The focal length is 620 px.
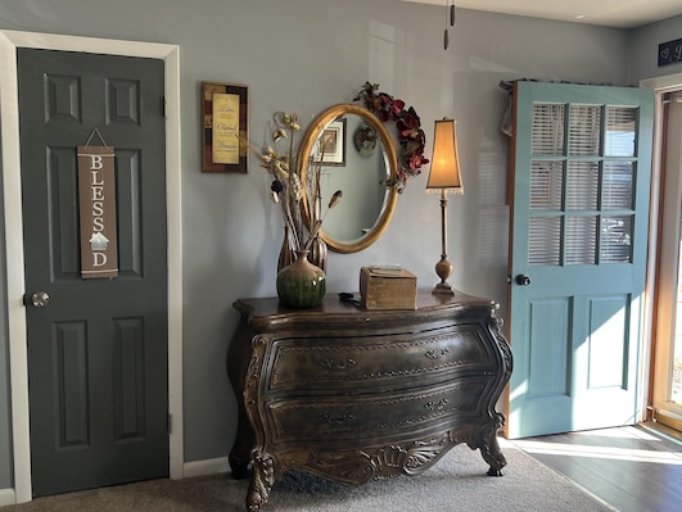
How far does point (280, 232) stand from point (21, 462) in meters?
1.51

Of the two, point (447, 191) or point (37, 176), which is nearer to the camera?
point (37, 176)

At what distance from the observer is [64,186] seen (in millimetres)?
2662

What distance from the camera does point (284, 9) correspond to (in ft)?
9.52

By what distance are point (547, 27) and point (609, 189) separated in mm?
984

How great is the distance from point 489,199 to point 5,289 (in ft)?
7.97

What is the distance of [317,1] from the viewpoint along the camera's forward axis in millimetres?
2955

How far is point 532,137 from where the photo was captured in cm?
333

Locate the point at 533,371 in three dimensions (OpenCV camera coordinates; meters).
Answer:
(1.08, 0.65, 3.47)

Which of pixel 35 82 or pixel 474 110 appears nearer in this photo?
pixel 35 82

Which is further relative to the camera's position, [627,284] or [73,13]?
[627,284]

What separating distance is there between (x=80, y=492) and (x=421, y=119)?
2426mm

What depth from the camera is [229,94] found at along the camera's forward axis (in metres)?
2.84

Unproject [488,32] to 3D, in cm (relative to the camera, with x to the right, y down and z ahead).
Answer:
(80, -122, 332)

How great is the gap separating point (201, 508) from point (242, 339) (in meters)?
0.73

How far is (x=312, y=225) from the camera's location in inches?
117

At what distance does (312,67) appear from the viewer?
298 cm

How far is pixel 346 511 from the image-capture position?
268 centimetres

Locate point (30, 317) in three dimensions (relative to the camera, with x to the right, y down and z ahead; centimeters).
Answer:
(-133, 26, 267)

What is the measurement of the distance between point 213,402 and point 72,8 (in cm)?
188

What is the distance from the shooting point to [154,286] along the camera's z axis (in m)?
2.84
